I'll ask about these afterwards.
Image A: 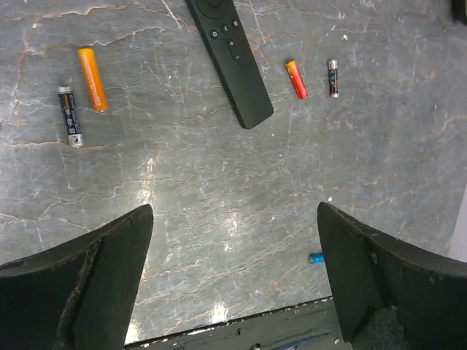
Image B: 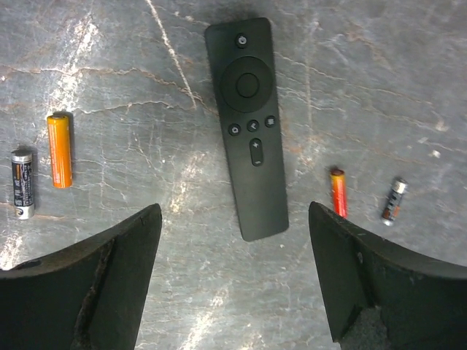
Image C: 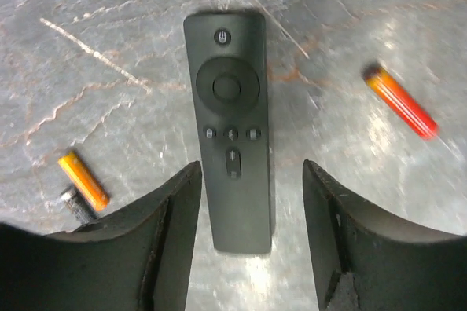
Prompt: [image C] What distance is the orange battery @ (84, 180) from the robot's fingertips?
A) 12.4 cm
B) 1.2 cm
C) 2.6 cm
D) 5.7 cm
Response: A

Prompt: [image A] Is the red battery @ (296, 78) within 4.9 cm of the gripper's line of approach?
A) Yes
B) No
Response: B

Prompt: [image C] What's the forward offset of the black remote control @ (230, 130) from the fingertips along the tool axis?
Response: 2.4 cm

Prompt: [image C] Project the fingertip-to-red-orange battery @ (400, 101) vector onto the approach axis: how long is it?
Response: 2.3 cm

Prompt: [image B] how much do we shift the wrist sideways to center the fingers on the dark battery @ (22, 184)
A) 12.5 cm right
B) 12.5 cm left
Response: B

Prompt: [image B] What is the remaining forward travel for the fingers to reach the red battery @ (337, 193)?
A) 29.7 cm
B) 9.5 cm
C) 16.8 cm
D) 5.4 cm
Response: D

